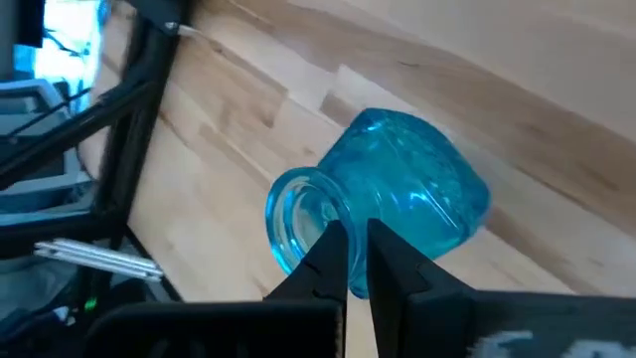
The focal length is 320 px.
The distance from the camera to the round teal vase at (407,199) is 0.124 metres.
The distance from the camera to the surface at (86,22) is 0.507 metres.
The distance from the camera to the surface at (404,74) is 0.243 metres.
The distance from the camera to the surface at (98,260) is 0.439 metres.
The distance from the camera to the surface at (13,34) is 0.552 metres.
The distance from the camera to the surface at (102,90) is 0.497 metres.
